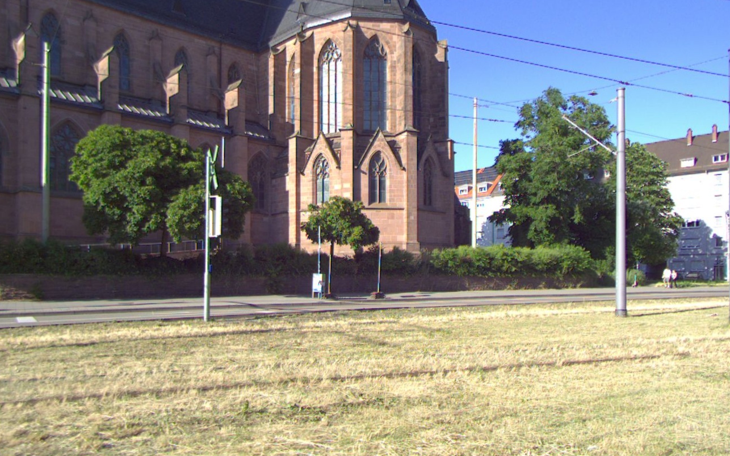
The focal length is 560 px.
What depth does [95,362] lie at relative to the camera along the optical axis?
8349 mm

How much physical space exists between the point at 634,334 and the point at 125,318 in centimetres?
1241

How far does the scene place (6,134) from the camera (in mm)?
34021

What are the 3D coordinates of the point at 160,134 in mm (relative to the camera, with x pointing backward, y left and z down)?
(-27743, 10191, -4444)

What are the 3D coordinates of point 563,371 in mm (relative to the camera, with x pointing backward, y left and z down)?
(-7532, -2671, 1862)

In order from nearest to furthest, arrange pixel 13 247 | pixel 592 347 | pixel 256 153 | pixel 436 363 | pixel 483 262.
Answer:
pixel 436 363 < pixel 592 347 < pixel 13 247 < pixel 483 262 < pixel 256 153

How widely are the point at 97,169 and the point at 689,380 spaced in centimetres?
2541

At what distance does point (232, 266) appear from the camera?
2988 cm

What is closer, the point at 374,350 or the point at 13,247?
the point at 374,350

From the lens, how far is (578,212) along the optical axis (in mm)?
57247

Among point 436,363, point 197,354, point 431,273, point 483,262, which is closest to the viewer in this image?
point 436,363

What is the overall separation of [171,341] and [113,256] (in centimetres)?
1840

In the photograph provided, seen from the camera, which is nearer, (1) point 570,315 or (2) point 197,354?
(2) point 197,354

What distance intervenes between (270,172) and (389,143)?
1060 centimetres

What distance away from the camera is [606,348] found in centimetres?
974

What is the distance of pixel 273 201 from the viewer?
46.9 meters

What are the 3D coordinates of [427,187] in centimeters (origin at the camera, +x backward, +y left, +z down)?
(-4596, -504, -313)

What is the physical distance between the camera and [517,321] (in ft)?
46.2

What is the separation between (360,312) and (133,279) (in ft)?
50.6

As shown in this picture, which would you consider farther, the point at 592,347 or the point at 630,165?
the point at 630,165

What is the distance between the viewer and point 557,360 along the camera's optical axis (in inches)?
333

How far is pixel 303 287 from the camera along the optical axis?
31406mm

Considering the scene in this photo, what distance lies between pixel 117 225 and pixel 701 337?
23.2 m
